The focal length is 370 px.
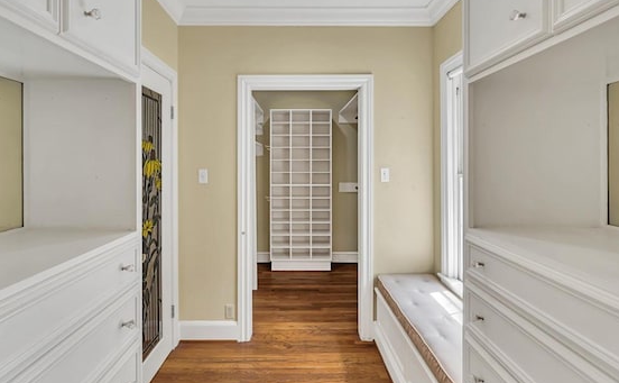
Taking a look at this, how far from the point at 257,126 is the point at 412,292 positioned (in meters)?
3.59

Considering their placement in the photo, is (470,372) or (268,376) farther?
(268,376)

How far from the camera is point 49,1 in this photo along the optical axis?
3.02 feet

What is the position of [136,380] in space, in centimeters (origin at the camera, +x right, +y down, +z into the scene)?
(-69, 75, 146)

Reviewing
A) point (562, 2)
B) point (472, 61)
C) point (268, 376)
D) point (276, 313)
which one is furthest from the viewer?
point (276, 313)

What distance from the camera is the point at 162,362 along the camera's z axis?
2.64 m

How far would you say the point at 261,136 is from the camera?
5508 mm

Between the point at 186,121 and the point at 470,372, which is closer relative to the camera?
the point at 470,372

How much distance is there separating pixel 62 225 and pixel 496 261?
5.08ft

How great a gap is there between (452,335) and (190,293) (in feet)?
6.61

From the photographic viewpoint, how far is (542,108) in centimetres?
127

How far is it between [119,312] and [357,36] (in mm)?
2563

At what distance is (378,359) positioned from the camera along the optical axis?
2717 mm

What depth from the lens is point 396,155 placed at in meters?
2.96

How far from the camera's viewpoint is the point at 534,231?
1198 mm

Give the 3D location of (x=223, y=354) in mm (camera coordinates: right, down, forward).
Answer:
(-653, 1236, 2781)

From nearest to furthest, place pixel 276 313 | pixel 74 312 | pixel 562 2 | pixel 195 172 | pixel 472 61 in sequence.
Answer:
pixel 562 2 < pixel 74 312 < pixel 472 61 < pixel 195 172 < pixel 276 313

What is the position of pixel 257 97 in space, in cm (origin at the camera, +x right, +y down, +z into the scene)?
(-77, -138, 535)

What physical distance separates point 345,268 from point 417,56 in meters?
3.24

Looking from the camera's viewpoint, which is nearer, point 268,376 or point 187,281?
point 268,376

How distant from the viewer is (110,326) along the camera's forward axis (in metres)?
1.25

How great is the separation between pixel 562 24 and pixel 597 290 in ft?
1.90

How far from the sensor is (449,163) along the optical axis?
2.77m
